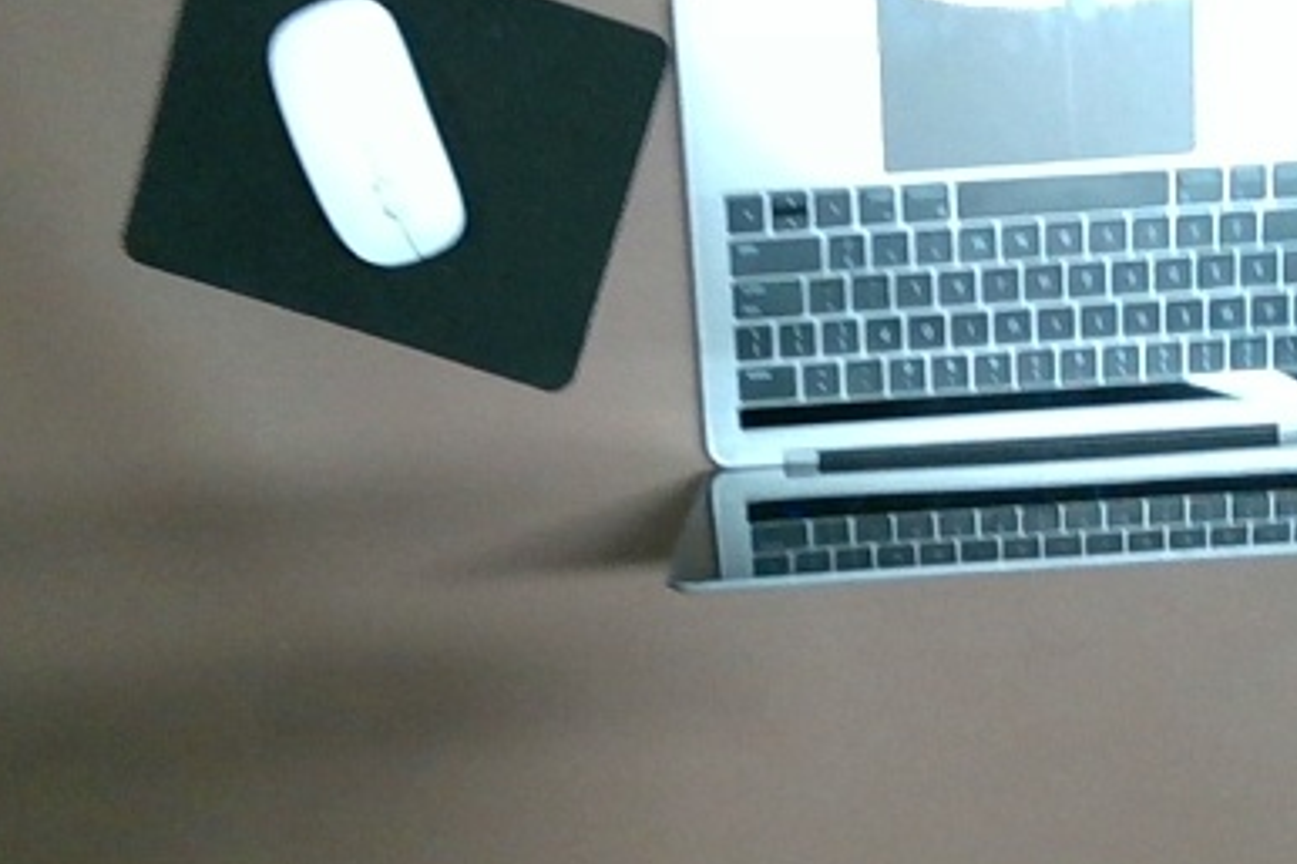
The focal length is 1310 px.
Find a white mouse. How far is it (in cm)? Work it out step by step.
Location: (361, 122)
Edges: (316, 5), (410, 260)
Size in pixels = sqrt((410 - 316)^2 + (260 - 5)^2) = 272 px
Real size: about 11.1 cm
Distance = focal length * real size / size in pixels = 1310 * 11.1 / 272 = 53.5 cm
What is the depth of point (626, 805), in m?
0.61
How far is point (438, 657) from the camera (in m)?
0.60
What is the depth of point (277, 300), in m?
0.58
